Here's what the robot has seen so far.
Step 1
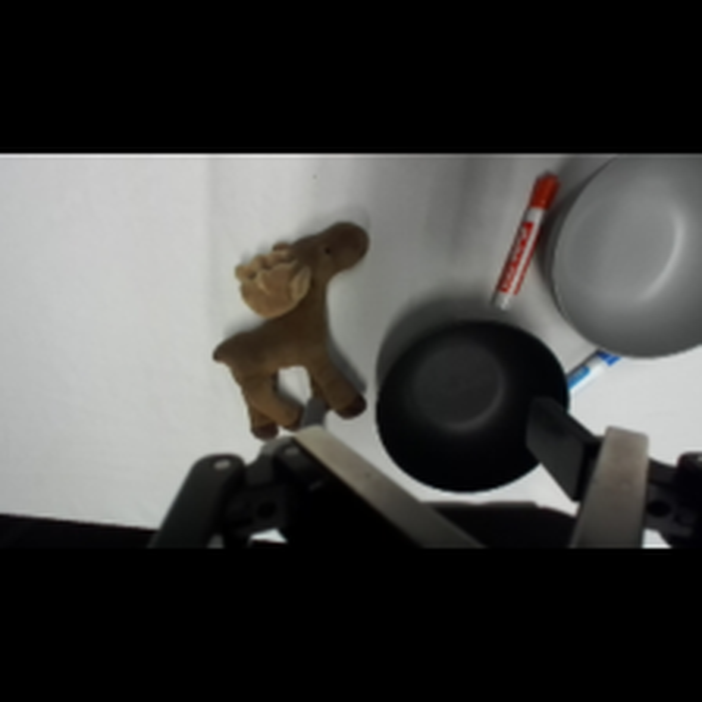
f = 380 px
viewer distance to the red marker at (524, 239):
343 mm
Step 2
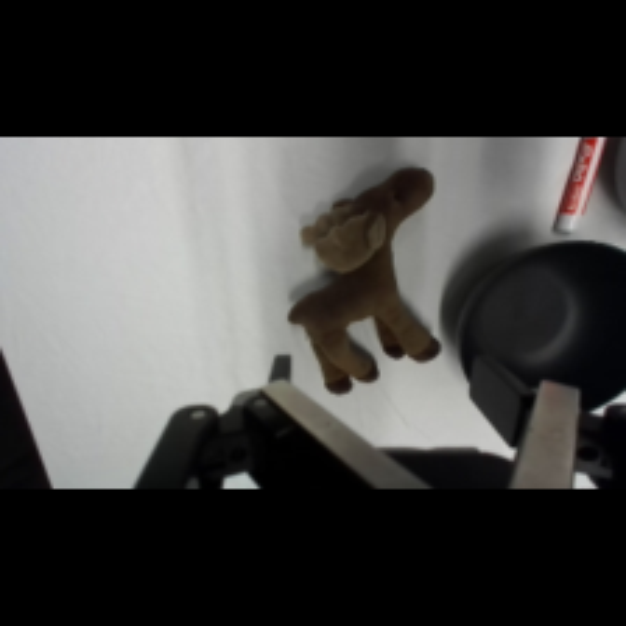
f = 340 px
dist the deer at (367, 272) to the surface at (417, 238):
80 mm
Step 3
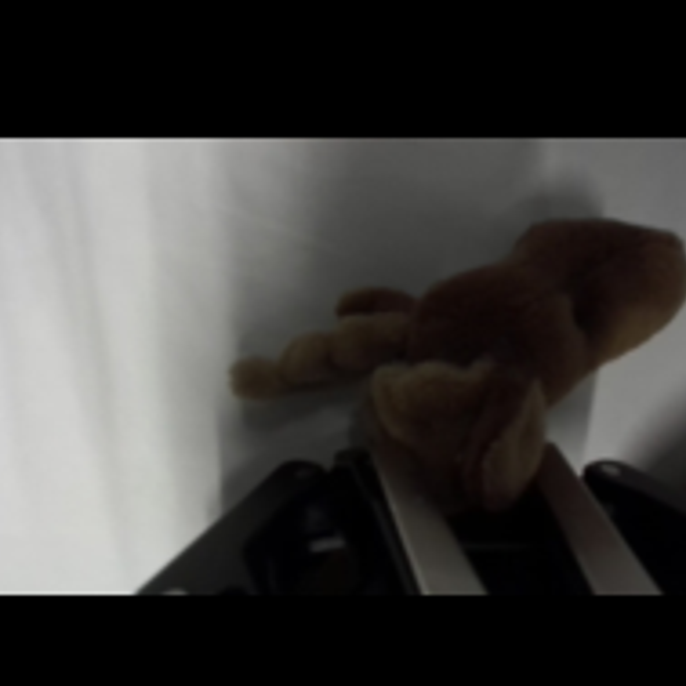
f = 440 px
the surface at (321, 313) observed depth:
159 mm
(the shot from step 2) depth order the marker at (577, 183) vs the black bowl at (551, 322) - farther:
the black bowl
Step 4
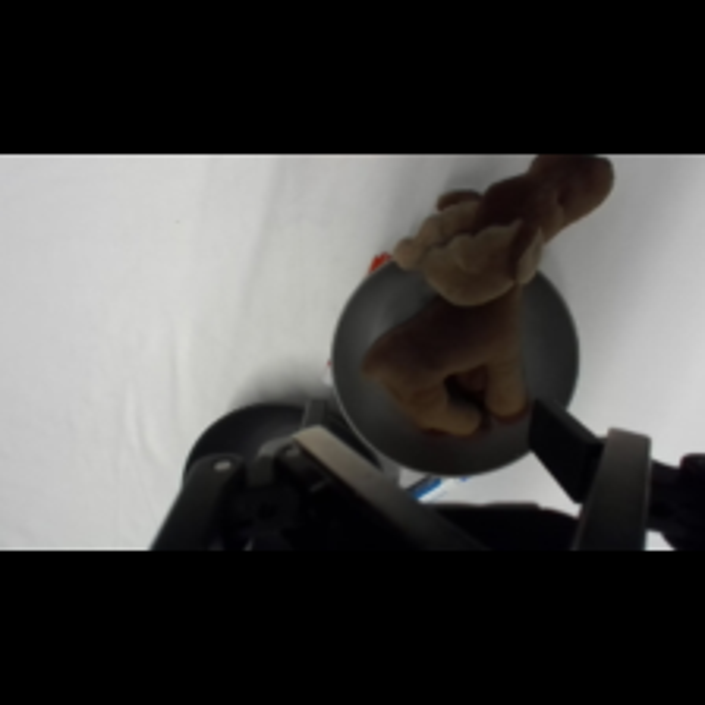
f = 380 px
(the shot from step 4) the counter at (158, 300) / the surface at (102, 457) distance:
181 mm
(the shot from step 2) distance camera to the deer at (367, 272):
314 mm
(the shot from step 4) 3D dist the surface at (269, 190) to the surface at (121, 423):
271 mm
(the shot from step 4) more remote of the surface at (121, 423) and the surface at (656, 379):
the surface at (121, 423)
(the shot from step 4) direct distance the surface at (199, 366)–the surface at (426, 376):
236 mm
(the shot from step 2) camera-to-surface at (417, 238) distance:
351 mm
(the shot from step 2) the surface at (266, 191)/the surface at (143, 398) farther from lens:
the surface at (143, 398)
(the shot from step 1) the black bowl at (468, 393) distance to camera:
406 mm
